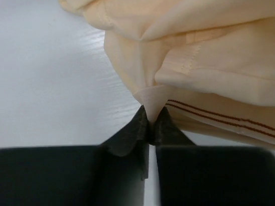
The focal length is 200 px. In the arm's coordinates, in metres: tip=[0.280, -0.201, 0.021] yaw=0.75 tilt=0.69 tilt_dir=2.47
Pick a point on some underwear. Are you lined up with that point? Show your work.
Underwear: at (215, 40)
Spot straight below the gripper: (156, 105)
Offset right in the image ≈ 0.042 m
Offset up in the image ≈ 0.050 m
Image right, in the arm's axes = (cos(yaw), sin(yaw)) = (cos(0.75), sin(0.75)) = (0.732, 0.682)
Image up, in the arm's axes = (-sin(yaw), cos(yaw)) = (-0.682, 0.732)
Move = offset right * image right + offset up * image up = 0.042 * (0.732, 0.682) + 0.050 * (-0.682, 0.732) = (-0.003, 0.065) m
New position = tip + move = (0.280, -0.201) + (-0.003, 0.065) = (0.277, -0.136) m
Distance to move = sqrt((-0.003)^2 + 0.065^2) = 0.065 m
Lined up (within 0.02 m)? 0.065 >= 0.02, so no
